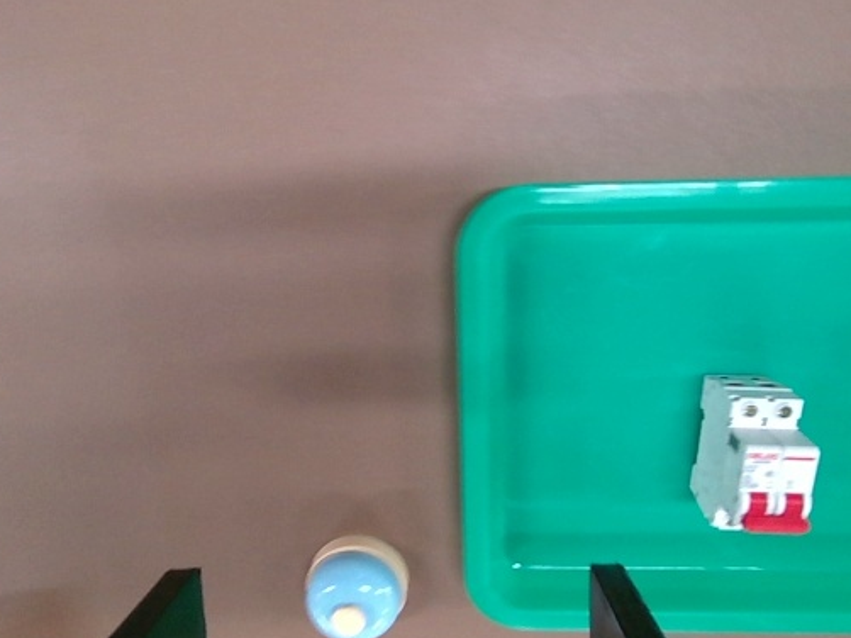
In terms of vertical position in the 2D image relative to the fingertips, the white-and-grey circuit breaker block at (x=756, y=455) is further up.
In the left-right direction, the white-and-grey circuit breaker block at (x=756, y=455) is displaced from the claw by 7 inches to the right.
